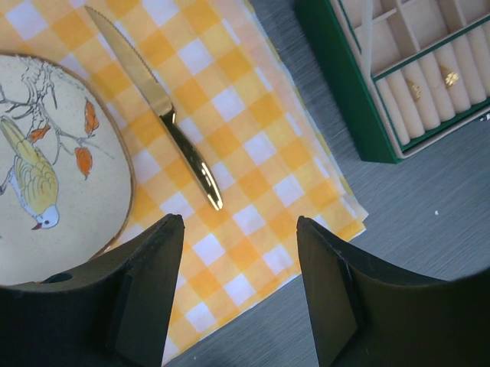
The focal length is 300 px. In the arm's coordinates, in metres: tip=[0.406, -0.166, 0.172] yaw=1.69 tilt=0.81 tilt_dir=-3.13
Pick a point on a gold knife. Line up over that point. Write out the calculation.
Gold knife: pixel (128, 56)
Going straight down, the gripper lands at: (221, 192)
Offset right in the image ≈ -0.085 m
Offset up in the image ≈ 0.125 m
Image right, in the arm's axes = (cos(yaw), sin(yaw)) = (cos(1.69), sin(1.69)) = (-0.119, 0.993)
Image up, in the arm's axes = (-sin(yaw), cos(yaw)) = (-0.993, -0.119)
Move = offset right · image right + offset up · image up = -0.085 · (-0.119, 0.993) + 0.125 · (-0.993, -0.119) = (-0.114, -0.099) m
New position = tip + move = (0.406, -0.166) + (-0.114, -0.099) = (0.292, -0.265) m
Length of the move = √((-0.114)² + (-0.099)²) = 0.151 m
Already lined up (within 0.02 m)? 0.151 ≥ 0.02, so no
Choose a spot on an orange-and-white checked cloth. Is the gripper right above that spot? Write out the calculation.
Orange-and-white checked cloth: pixel (208, 51)
Going straight down, the gripper lands at: (221, 192)
Offset right in the image ≈ -0.012 m
Offset up in the image ≈ 0.132 m
Image right, in the arm's axes = (cos(yaw), sin(yaw)) = (cos(1.69), sin(1.69)) = (-0.119, 0.993)
Image up, in the arm's axes = (-sin(yaw), cos(yaw)) = (-0.993, -0.119)
Move = offset right · image right + offset up · image up = -0.012 · (-0.119, 0.993) + 0.132 · (-0.993, -0.119) = (-0.130, -0.028) m
New position = tip + move = (0.406, -0.166) + (-0.130, -0.028) = (0.276, -0.194) m
Length of the move = √((-0.130)² + (-0.028)²) = 0.133 m
Lined up (within 0.02 m)? 0.133 ≥ 0.02, so no
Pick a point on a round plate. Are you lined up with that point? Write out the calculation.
Round plate: pixel (66, 181)
Going straight down, the gripper lands at: (221, 192)
Offset right in the image ≈ -0.141 m
Offset up in the image ≈ 0.012 m
Image right, in the arm's axes = (cos(yaw), sin(yaw)) = (cos(1.69), sin(1.69)) = (-0.119, 0.993)
Image up, in the arm's axes = (-sin(yaw), cos(yaw)) = (-0.993, -0.119)
Move = offset right · image right + offset up · image up = -0.141 · (-0.119, 0.993) + 0.012 · (-0.993, -0.119) = (0.005, -0.141) m
New position = tip + move = (0.406, -0.166) + (0.005, -0.141) = (0.411, -0.307) m
Length of the move = √(0.005² + (-0.141)²) = 0.141 m
Lined up (within 0.02 m)? 0.141 ≥ 0.02, so no
